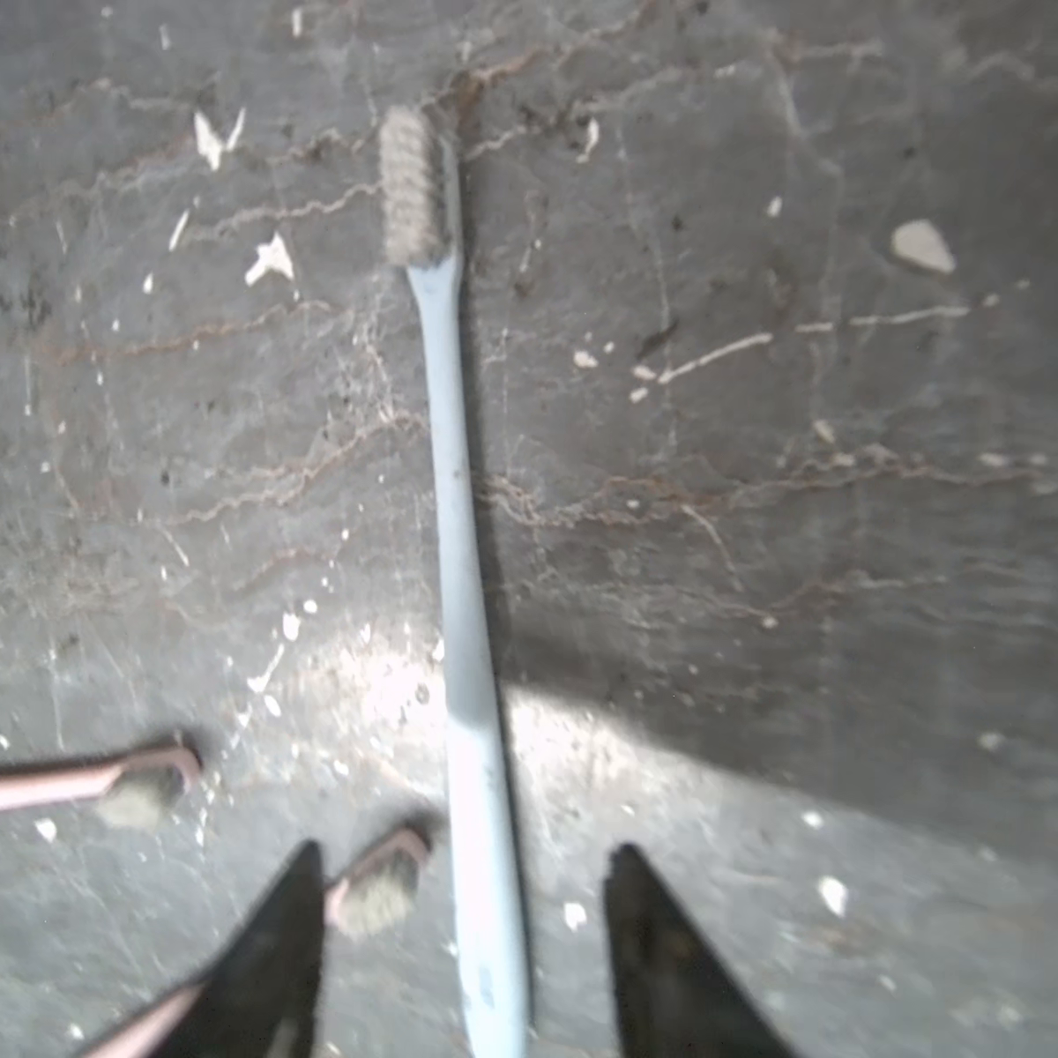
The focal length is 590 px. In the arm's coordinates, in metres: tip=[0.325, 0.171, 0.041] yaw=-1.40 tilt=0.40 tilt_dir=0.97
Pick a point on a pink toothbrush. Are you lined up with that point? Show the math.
Pink toothbrush: pixel (140, 780)
Going straight down, the gripper lands at: (522, 762)
Gap right in the picture ≈ -0.091 m
Gap up in the picture ≈ -0.014 m
Picture right, in the arm's axes = (cos(yaw), sin(yaw)) = (cos(-1.40), sin(-1.40)) = (0.170, -0.985)
Picture up, in the arm's axes = (-sin(yaw), cos(yaw)) = (0.985, 0.170)
Move = gap right × picture right + gap up × picture up = -0.091 × (0.170, -0.985) + (-0.014) × (0.985, 0.170) = (-0.029, 0.087) m
Target = tip + move = (0.325, 0.171) + (-0.029, 0.087) = (0.296, 0.258) m
Distance to move = √((-0.029)² + 0.087²) = 0.092 m
Lined up (within 0.02 m)? 0.092 ≥ 0.02, so no
